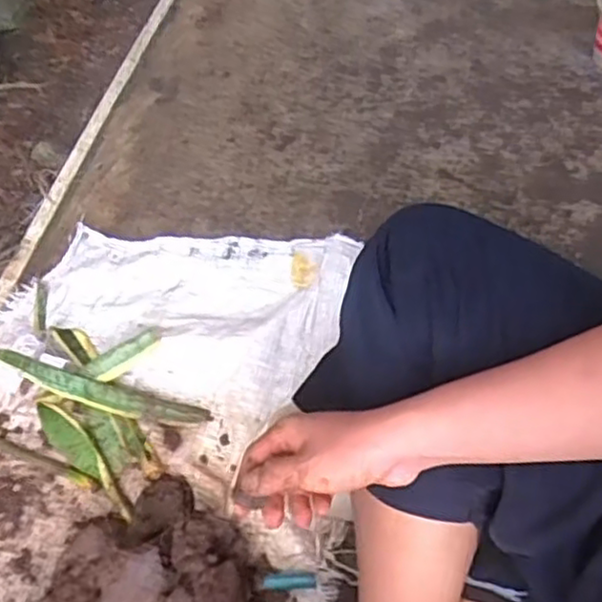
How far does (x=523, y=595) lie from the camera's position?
0.554 metres

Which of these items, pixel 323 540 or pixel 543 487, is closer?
pixel 543 487

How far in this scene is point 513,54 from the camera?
3.441ft

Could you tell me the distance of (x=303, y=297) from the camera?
0.836 metres

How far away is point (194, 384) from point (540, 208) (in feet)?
1.648

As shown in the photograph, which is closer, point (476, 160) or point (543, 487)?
point (543, 487)

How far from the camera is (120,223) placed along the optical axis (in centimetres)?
93.3

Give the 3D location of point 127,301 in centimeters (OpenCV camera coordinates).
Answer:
(-21.9, -0.2, 87.0)

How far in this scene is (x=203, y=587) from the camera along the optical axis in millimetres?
623

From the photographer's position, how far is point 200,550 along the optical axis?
2.090 ft

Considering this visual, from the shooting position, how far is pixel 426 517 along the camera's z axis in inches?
21.34

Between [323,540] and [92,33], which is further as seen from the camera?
[92,33]

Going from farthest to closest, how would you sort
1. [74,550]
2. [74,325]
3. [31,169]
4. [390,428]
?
[31,169]
[74,325]
[74,550]
[390,428]

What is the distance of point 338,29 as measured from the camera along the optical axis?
1.095 m

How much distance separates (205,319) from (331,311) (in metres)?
0.160

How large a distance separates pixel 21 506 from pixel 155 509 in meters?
0.166

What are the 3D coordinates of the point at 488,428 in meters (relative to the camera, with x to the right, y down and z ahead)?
(0.125, 0.083, 0.464)

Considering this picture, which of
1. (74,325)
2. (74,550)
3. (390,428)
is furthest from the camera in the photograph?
(74,325)

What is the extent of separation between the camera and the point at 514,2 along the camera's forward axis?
112.1cm

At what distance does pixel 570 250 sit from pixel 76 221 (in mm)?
655

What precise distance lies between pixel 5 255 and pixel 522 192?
69.6cm

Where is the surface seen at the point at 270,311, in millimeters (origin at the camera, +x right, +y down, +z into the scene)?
(-37, 10, 833)

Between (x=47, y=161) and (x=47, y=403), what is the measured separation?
1.217 feet
